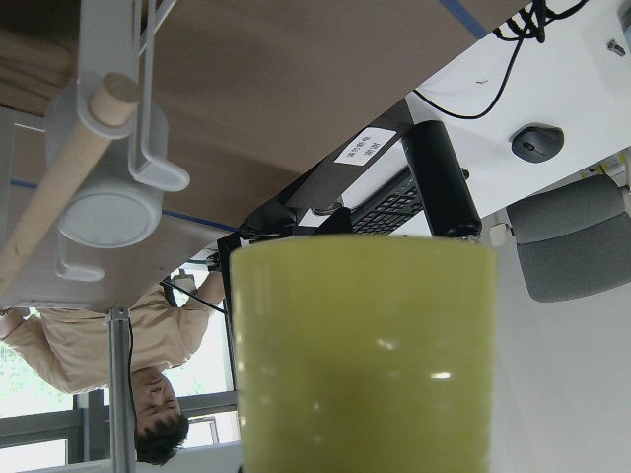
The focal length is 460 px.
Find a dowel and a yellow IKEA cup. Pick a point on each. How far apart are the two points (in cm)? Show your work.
Dowel: pixel (114, 102), depth ≈ 15.6 cm
Yellow IKEA cup: pixel (365, 334), depth ≈ 10.7 cm
Offset across the image ≈ 10.6 cm
Depth offset = 15.6 − 10.7 = 4.9 cm
Total distance = √(offset across the image² + depth offset²) = √(10.6² + 4.9²) = 11.7 cm
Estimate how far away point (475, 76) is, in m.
0.619
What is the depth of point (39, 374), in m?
1.482
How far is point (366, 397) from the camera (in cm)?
10.8
